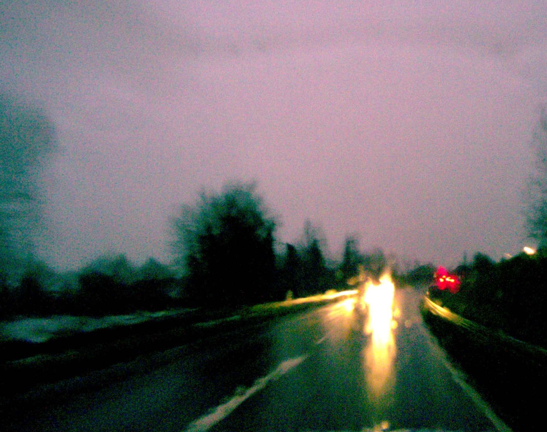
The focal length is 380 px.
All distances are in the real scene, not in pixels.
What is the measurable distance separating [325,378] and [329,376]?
93mm

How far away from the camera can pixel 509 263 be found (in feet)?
84.9

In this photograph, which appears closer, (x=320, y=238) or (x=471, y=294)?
(x=471, y=294)

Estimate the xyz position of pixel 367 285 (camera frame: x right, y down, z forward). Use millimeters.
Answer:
(12200, 8662, 47938)

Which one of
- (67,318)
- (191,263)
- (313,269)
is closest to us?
(67,318)

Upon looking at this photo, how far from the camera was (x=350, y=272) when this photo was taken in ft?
171

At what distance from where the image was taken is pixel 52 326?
2414 cm

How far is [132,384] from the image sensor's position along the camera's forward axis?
6.57m

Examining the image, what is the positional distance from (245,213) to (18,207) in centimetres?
1475

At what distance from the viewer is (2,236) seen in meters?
12.0

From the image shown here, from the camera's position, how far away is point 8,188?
11735 mm

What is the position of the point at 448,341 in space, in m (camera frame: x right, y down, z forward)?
(4.91, 3.42, 9.68)

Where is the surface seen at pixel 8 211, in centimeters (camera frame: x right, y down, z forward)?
(-623, 5, 1157)

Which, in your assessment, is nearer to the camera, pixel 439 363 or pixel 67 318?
pixel 439 363

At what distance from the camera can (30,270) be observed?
11179 mm

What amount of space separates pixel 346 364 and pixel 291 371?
107 centimetres

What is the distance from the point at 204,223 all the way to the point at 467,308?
95.9ft

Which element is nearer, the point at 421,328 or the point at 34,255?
the point at 34,255

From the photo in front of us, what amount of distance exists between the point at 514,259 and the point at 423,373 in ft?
82.3

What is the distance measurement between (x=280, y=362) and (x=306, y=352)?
1092 mm

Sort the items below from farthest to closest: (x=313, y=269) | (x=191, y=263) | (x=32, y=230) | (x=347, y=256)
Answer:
(x=347, y=256)
(x=191, y=263)
(x=313, y=269)
(x=32, y=230)

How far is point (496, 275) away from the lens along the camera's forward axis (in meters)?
25.5

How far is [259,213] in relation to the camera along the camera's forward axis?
82.3 ft
